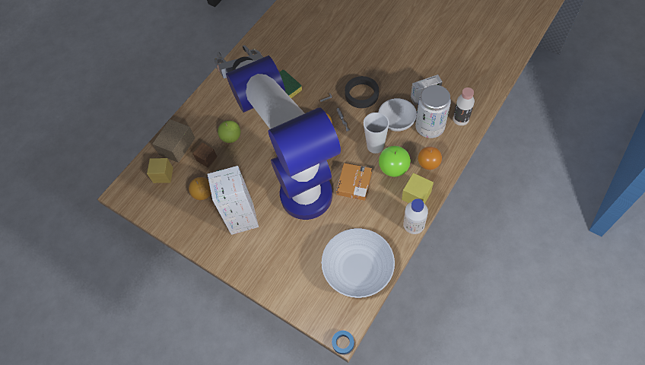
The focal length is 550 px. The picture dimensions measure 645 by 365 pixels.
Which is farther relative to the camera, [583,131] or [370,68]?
[583,131]

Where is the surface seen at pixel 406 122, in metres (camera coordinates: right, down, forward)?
(0.240, -0.171, 1.579)

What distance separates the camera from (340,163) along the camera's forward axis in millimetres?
1534

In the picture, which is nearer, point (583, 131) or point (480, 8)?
point (480, 8)

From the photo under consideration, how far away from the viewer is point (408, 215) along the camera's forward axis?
135.4 centimetres

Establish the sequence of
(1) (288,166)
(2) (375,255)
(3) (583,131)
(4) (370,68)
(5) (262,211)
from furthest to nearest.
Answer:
(3) (583,131) → (4) (370,68) → (5) (262,211) → (2) (375,255) → (1) (288,166)

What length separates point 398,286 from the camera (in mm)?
2293

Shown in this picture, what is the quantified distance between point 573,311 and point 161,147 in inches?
67.04

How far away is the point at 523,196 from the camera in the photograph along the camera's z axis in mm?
2449

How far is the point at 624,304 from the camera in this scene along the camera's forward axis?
2196 millimetres

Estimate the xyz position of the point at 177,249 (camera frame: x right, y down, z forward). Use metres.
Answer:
(-0.379, 0.174, 1.445)

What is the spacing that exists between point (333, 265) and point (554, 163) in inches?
61.45

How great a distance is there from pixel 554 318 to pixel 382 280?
1.18 m

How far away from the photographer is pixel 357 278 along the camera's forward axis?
1369mm

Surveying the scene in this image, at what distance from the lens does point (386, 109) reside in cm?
159.3

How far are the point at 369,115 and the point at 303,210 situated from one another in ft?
1.00

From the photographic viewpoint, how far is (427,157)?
146.1 cm
